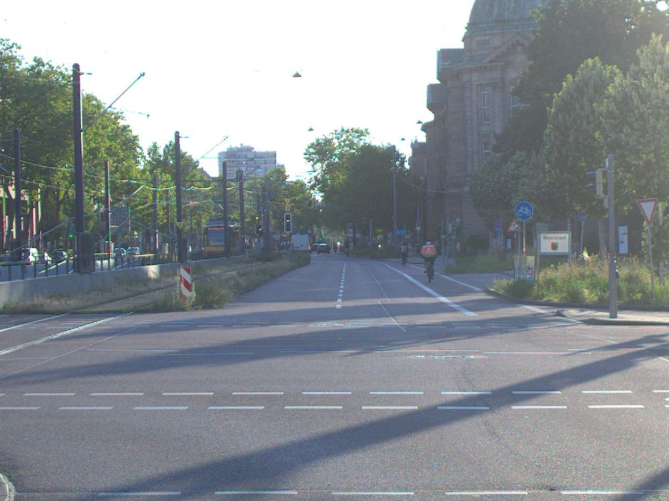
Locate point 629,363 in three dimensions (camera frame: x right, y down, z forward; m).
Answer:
(3.76, 1.42, 24.77)

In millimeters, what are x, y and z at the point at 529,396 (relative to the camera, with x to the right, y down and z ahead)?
(1960, 1461, 19589)

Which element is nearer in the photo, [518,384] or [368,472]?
[368,472]

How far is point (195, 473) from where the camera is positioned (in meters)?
13.2

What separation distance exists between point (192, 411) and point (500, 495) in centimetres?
660

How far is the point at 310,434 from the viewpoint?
51.7ft

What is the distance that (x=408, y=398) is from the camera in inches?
766

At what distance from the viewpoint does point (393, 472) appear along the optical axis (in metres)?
13.2

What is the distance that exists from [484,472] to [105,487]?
259cm

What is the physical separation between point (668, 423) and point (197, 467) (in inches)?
190

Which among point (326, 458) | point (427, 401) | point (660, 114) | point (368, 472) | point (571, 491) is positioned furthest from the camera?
point (660, 114)

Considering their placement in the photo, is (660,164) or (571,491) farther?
(660,164)

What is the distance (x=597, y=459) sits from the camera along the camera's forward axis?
45.7ft

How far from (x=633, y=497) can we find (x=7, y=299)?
34.5 m

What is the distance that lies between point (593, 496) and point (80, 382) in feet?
35.7

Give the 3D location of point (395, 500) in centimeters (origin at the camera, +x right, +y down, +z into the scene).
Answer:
(36, 150, 1179)

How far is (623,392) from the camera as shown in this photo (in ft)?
65.5

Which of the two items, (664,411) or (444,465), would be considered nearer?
(444,465)

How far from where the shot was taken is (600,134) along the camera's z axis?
226 ft

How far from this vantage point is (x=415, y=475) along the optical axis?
13.0 metres

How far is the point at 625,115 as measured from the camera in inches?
2203

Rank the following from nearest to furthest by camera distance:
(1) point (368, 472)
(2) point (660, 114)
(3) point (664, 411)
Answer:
(1) point (368, 472)
(3) point (664, 411)
(2) point (660, 114)

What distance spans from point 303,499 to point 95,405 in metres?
7.14
